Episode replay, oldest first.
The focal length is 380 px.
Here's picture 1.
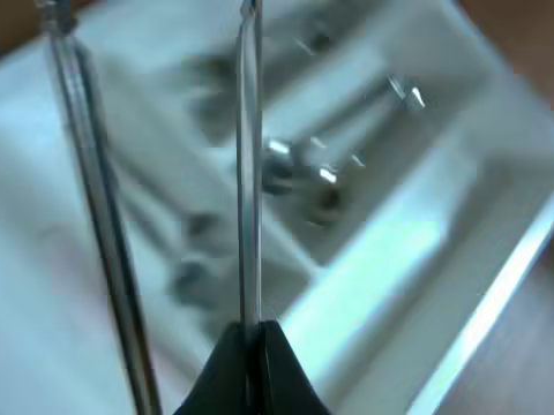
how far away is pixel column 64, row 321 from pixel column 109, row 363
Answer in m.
0.04 meters.

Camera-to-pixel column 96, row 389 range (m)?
0.23 meters.

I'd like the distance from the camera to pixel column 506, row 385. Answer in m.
0.33 meters.

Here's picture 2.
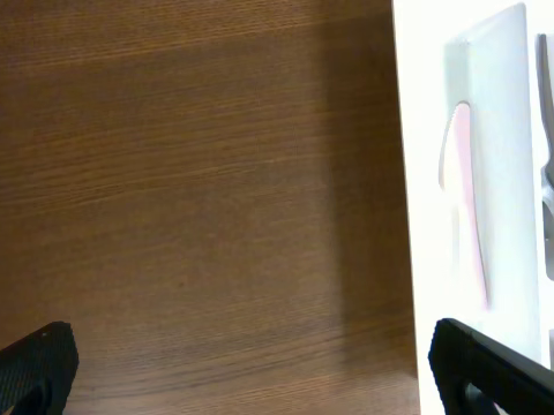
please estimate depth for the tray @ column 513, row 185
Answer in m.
0.29 meters.

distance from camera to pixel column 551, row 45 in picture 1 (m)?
0.44 meters.

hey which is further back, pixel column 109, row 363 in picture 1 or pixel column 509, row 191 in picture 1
Pixel column 509, row 191 in picture 1.

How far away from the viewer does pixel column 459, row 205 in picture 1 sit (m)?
0.34 meters.

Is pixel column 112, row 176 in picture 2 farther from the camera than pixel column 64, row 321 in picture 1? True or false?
True.

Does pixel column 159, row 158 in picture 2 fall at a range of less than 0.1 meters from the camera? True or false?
False.

